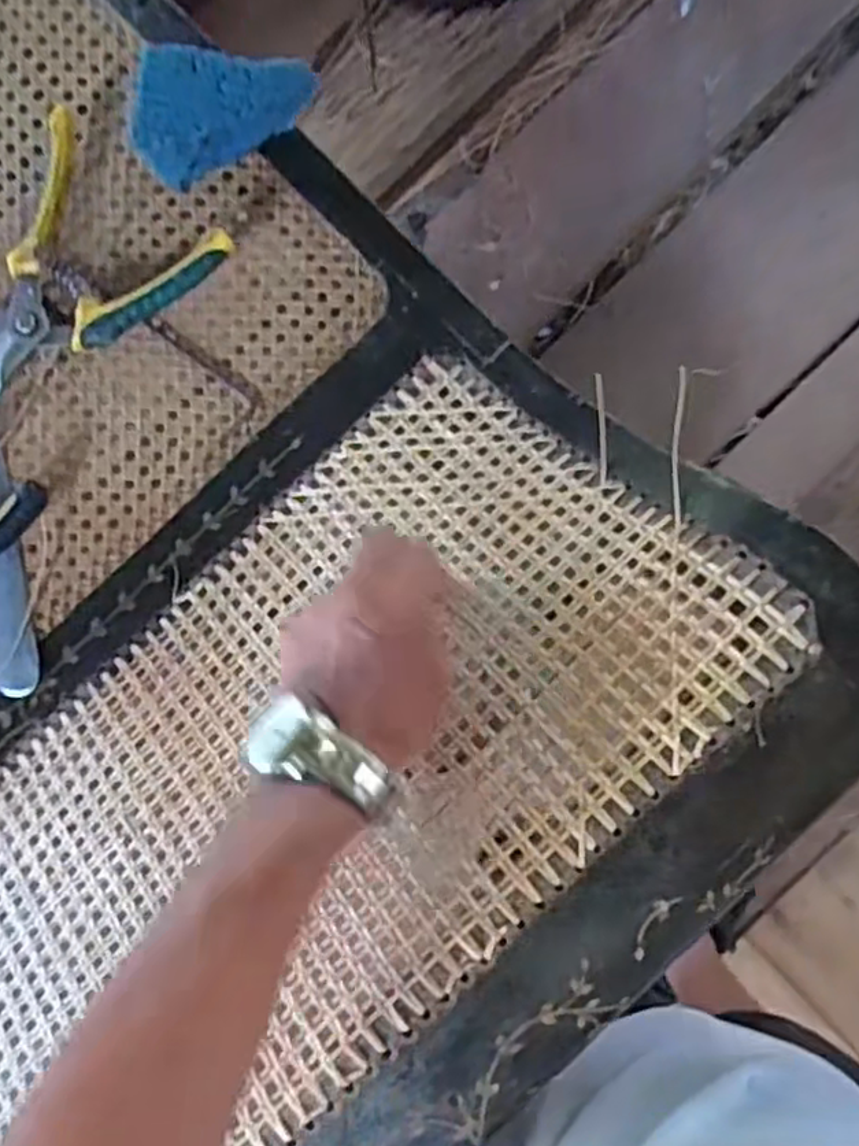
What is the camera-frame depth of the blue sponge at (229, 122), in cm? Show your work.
Edge pixels: (128, 99), (313, 99)
Physical size across the line of sight ~ 11.6 cm
Size in the image = 313 - 128 = 185 px
Focal length ~ 860 px
Depth = focal length * physical size / size in the image = 860 * 11.6 / 185 = 53.9 cm
